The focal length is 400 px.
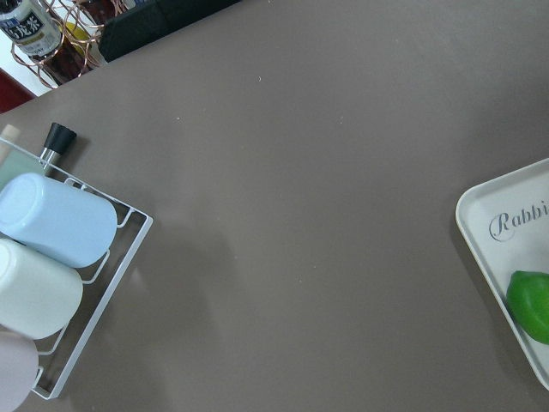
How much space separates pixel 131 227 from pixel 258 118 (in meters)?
0.209

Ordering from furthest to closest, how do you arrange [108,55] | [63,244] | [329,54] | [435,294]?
[108,55] → [329,54] → [435,294] → [63,244]

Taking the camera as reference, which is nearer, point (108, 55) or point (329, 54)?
point (329, 54)

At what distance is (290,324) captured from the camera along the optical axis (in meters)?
0.427

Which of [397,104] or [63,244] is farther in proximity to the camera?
[397,104]

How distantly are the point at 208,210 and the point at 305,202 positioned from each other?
11.8 cm

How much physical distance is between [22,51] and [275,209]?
0.469 m

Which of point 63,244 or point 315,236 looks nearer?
point 63,244

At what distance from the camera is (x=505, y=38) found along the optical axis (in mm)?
485

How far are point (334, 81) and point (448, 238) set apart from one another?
0.235m

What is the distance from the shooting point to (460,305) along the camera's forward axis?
1.333 ft

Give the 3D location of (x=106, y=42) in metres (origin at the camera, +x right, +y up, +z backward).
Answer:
(-0.236, 0.233, -0.559)

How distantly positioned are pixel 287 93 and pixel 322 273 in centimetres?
23.3

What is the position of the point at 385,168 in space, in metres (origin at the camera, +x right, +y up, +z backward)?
(0.128, 0.046, -0.461)

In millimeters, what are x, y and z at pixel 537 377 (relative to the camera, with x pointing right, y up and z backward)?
(247, -159, -374)

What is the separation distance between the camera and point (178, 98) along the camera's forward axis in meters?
0.534

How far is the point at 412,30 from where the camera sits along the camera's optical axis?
1.668 feet

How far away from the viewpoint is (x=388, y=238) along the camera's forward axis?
43.7cm

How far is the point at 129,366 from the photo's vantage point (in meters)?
0.442

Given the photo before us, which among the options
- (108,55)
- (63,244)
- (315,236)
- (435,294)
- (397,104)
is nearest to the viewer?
(63,244)

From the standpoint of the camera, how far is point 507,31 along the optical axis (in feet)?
1.597

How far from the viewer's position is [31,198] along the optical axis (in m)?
0.339

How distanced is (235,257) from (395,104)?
26.6cm
